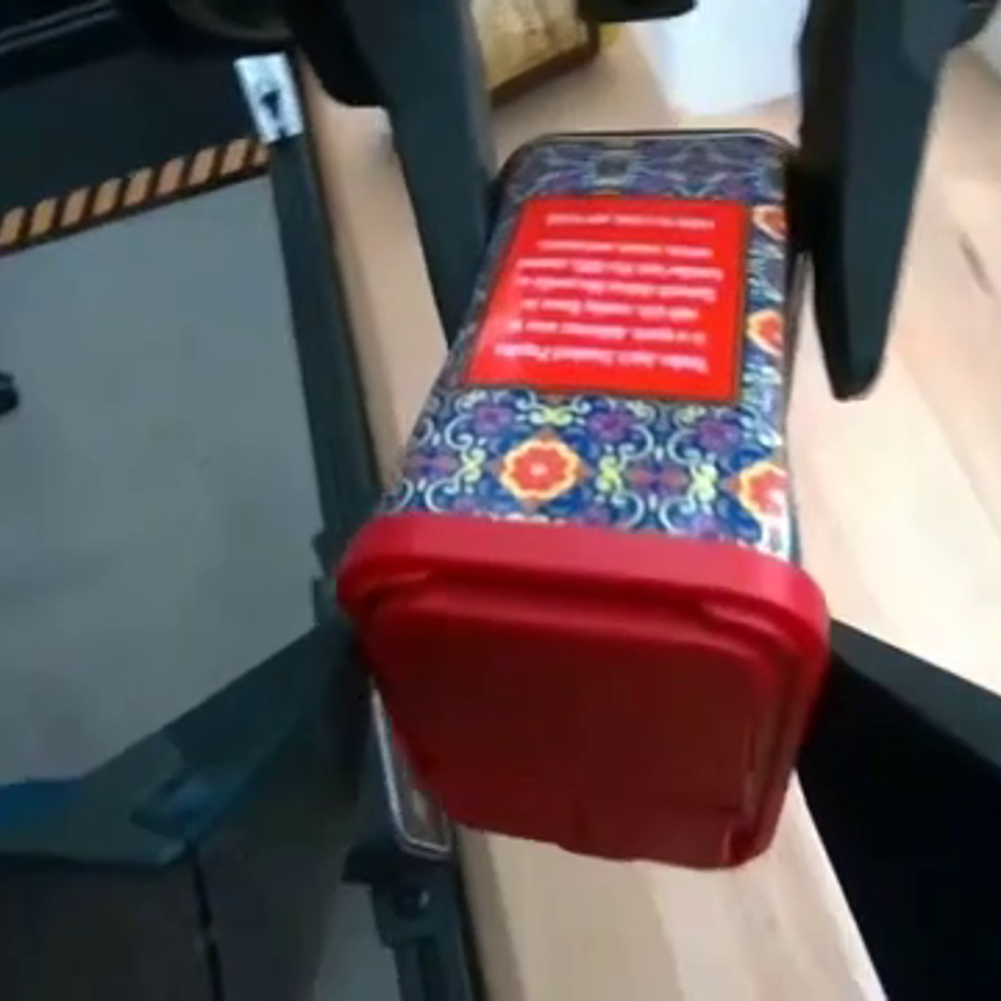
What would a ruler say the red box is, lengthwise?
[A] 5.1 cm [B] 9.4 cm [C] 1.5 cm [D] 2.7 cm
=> B
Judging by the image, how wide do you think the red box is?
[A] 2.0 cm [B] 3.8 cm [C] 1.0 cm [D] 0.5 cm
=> B
